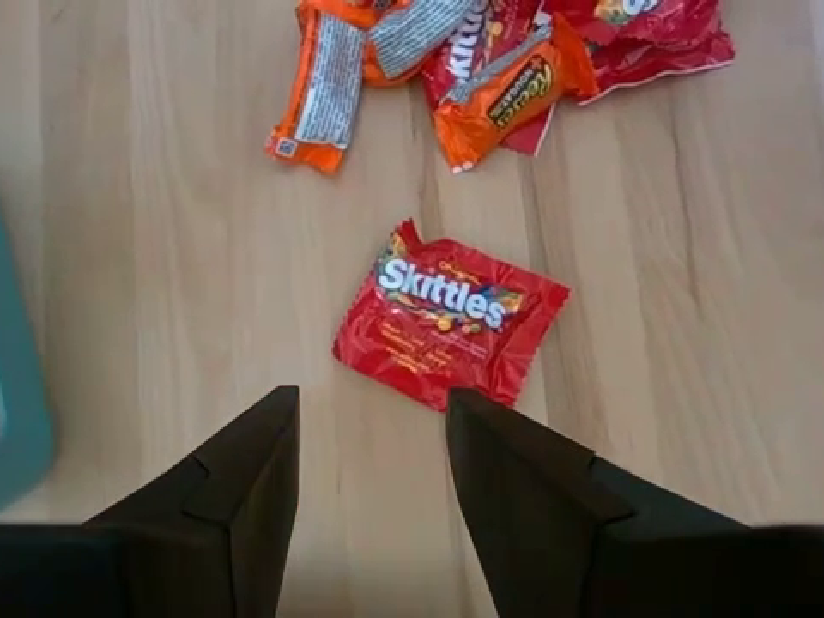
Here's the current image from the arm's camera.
Q1. Seen in this image, does the orange packet at column 543, row 69 lie left or right of the gripper?
A1. right

Q2. is the red pack at column 452, row 315 farther than 0.08 m from the gripper fingertips, measured straight-line? Yes or no?
A2. yes

Q3. robot gripper, reach the orange packet at column 543, row 69: which vertical image direction?
A3. up

